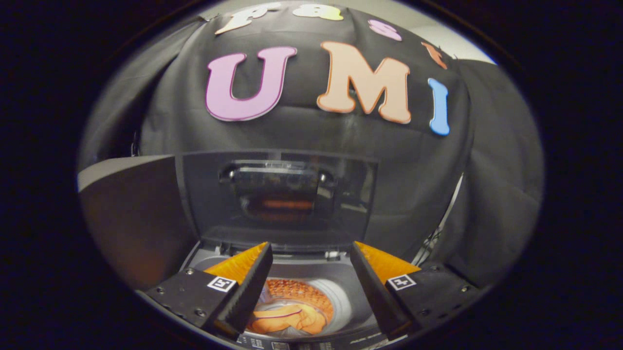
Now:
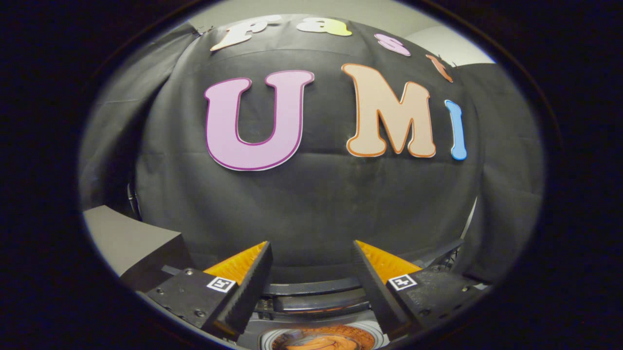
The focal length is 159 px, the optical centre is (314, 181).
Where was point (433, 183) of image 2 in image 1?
[407, 146]
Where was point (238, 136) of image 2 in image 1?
[231, 94]
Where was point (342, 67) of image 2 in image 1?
[322, 43]
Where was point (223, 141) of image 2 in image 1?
[218, 99]
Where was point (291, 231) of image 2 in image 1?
hidden
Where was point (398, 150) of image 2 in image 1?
[367, 110]
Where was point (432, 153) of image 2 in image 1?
[406, 120]
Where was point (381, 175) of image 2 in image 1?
[351, 129]
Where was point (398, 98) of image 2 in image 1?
[372, 69]
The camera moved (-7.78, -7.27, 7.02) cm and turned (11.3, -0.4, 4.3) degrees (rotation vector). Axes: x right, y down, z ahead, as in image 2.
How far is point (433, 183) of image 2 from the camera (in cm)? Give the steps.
Match in image 1: (407, 146)
Lens distortion: too large to triangulate
Depth by eye ≈ 41.3 cm
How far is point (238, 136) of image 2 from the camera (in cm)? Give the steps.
Match in image 1: (231, 94)
Lens distortion: too large to triangulate
Depth by eye ≈ 34.5 cm
